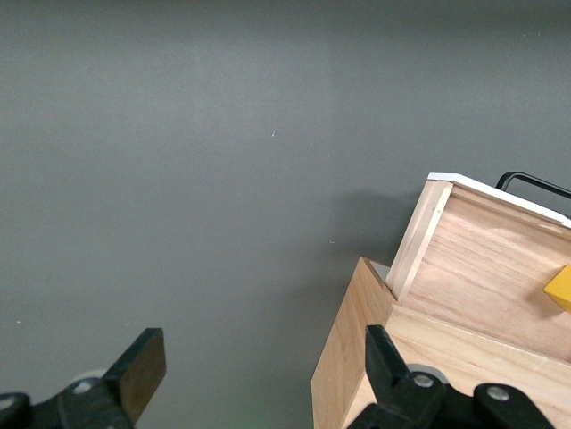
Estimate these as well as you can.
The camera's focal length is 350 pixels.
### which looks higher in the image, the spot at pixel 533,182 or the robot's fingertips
In the image, the spot at pixel 533,182 appears higher than the robot's fingertips.

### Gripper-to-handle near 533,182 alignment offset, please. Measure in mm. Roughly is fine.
Jog 324 millimeters to the right and 83 millimeters up.

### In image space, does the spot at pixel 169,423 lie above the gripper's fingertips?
No.

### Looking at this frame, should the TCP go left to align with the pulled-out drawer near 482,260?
no

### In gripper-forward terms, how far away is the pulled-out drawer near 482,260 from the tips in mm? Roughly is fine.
About 318 millimeters along the axis.

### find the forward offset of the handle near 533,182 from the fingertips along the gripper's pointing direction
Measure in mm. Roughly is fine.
284 millimeters along the approach axis.

